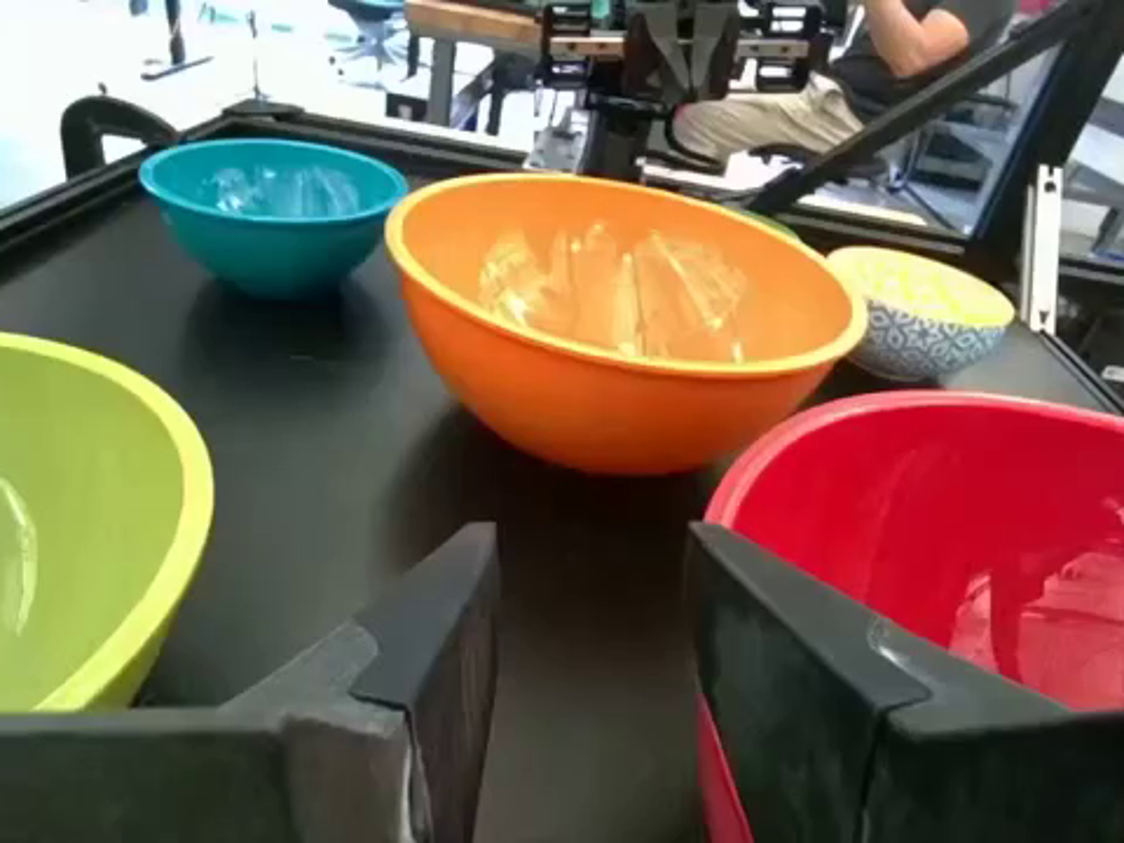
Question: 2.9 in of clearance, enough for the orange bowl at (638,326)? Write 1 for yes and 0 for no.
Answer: 0

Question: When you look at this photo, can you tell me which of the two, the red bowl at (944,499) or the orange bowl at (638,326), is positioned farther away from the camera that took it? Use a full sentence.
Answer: Seen from the camera, of the red bowl at (944,499) and the orange bowl at (638,326) the further one is the orange bowl.

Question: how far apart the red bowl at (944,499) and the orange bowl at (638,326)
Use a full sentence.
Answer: The distance from the red bowl at (944,499) to the orange bowl at (638,326) is 21.6 cm.

